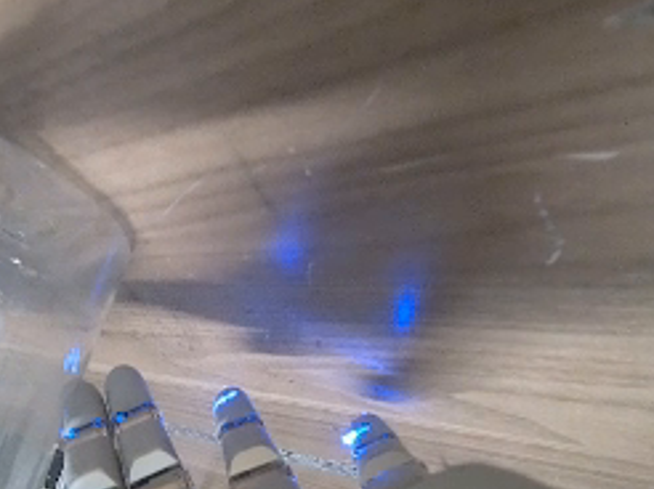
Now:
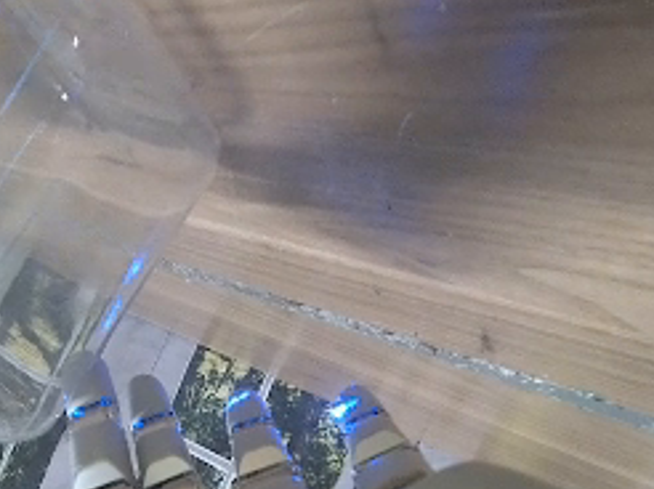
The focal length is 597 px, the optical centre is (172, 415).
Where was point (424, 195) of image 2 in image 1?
[346, 332]
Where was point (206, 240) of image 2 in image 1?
[175, 395]
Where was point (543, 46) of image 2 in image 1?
[398, 194]
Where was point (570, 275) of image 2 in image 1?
[497, 394]
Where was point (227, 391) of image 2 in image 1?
out of view
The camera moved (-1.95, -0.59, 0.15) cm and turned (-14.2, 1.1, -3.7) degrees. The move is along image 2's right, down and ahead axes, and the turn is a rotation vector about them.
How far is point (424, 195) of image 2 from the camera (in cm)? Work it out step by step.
Match in image 1: (346, 332)
Lens distortion: small, but non-square pixels can throw off triangulation
Estimated depth ≈ 16.9 cm
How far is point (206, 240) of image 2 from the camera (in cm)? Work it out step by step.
Match in image 1: (175, 395)
Lens distortion: small, but non-square pixels can throw off triangulation
Estimated depth ≈ 31.6 cm
